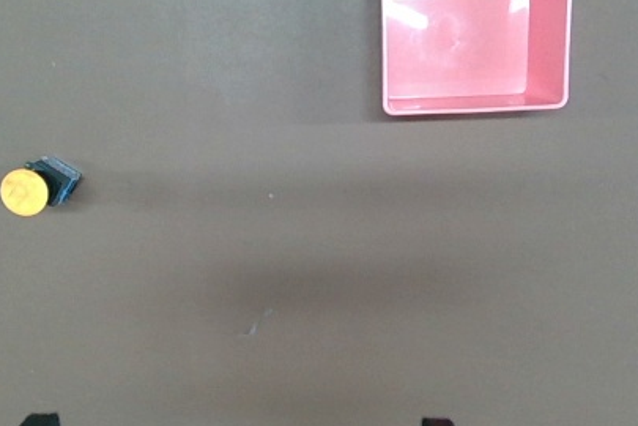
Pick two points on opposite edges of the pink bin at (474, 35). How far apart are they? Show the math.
True size: about 14.9 cm
Edge pixels: (383, 41), (568, 36)
Size in pixels = sqrt((568 - 383)^2 + (41 - 36)^2) = 185 px
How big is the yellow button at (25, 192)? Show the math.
True size: about 4.0 cm
Edge pixels: (0, 192), (48, 192)
Size in pixels = 48 - 0 = 48 px
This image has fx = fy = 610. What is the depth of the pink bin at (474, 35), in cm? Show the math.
Distance = focal length * true size / size in pixels = 610 * 14.9 / 185 = 49.1 cm
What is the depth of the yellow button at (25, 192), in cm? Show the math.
Distance = focal length * true size / size in pixels = 610 * 4.0 / 48 = 50.8 cm
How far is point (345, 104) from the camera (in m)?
0.549
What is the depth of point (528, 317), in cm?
58.5
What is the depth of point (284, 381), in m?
0.607
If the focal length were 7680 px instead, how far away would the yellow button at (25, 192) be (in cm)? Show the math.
Distance = focal length * true size / size in pixels = 7680 * 4.0 / 48 = 640.0 cm
